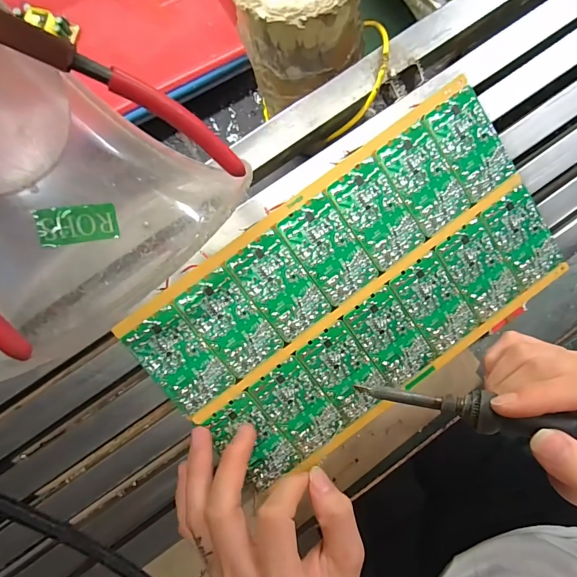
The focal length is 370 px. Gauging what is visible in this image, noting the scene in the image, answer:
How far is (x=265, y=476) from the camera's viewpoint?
0.241 m

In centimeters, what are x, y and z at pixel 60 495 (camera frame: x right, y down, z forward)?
(-17.6, 16.4, 30.5)

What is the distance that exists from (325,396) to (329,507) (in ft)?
0.219

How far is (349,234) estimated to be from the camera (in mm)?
235

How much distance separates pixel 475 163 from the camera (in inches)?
9.19

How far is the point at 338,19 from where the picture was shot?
285 mm

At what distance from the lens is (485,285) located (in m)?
0.239

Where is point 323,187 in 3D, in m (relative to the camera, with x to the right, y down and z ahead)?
(0.023, -0.060, 0.232)

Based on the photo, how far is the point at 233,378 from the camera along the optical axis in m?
0.238

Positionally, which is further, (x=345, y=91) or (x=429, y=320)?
(x=345, y=91)

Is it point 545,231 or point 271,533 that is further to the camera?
point 545,231

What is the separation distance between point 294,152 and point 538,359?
235 mm

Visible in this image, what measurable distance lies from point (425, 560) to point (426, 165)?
460 mm

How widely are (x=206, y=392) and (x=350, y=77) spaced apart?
0.257 metres

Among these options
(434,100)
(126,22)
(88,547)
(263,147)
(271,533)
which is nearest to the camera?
(88,547)

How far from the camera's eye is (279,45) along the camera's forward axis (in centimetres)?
29.8

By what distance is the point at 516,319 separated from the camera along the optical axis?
1.055ft

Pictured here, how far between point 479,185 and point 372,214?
0.074 m

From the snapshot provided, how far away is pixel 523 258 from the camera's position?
238mm

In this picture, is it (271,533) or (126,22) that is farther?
(126,22)

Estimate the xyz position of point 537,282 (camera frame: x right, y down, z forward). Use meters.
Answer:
(0.175, -0.004, 0.241)

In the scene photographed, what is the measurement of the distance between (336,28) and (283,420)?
0.930 feet

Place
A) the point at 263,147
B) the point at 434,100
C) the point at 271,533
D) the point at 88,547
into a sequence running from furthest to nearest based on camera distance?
1. the point at 263,147
2. the point at 434,100
3. the point at 271,533
4. the point at 88,547
